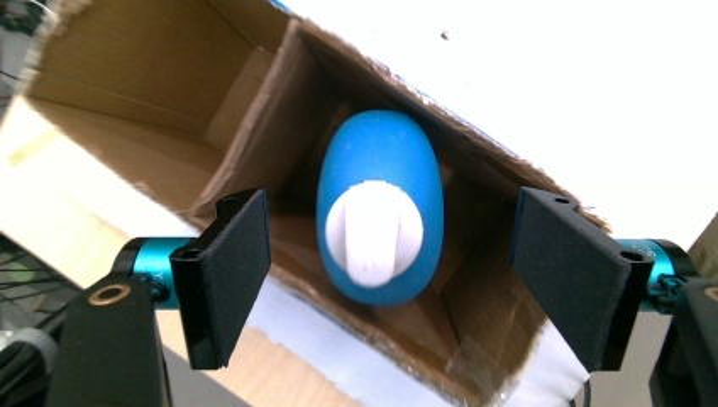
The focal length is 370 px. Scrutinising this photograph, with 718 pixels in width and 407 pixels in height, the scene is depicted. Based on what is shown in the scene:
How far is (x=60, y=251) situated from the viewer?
1.284ft

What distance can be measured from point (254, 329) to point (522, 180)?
276 mm

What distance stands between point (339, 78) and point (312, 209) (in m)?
0.117

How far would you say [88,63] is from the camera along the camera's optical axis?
19.0 cm

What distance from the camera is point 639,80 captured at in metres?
0.287

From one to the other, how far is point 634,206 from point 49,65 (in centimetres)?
39.2

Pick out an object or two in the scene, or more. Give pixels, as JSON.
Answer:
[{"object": "white cap", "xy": [375, 233]}, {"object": "blue bottle", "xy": [380, 207]}]

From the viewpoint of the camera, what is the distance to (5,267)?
1135 mm

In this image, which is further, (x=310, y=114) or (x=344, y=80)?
(x=310, y=114)

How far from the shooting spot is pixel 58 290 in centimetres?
120.5

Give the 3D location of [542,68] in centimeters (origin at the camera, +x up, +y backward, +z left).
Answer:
(10.8, -29.4, -14.8)

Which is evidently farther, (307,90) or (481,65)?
(481,65)

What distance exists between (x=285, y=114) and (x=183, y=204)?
0.217ft

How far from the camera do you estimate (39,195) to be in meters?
0.388

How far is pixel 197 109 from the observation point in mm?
293

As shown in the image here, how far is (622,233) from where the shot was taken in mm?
295

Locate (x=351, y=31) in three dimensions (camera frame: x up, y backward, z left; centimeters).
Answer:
(14.5, -30.9, 0.7)
